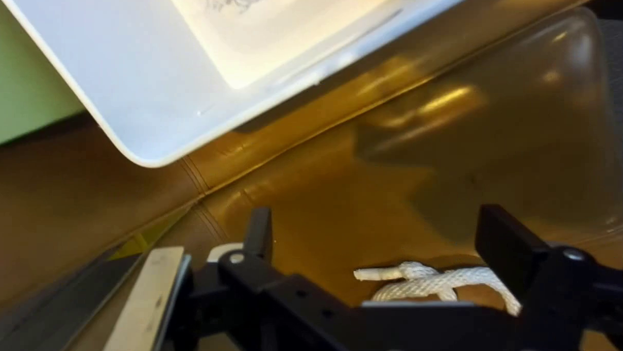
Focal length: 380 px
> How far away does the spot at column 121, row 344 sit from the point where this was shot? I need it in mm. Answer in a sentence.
The spot at column 121, row 344 appears at a camera distance of 81 millimeters.
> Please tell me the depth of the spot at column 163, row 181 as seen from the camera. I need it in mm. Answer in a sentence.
Along the camera's viewing axis, the spot at column 163, row 181 is 368 millimeters out.
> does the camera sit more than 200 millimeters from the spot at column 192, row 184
yep
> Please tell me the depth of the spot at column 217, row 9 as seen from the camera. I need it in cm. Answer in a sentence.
The spot at column 217, row 9 is at a depth of 35.3 centimeters.
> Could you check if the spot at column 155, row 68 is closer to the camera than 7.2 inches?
nope
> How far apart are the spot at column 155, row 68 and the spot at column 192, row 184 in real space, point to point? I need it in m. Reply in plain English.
Straight-line distance, the spot at column 155, row 68 to the spot at column 192, row 184: 0.132 meters.
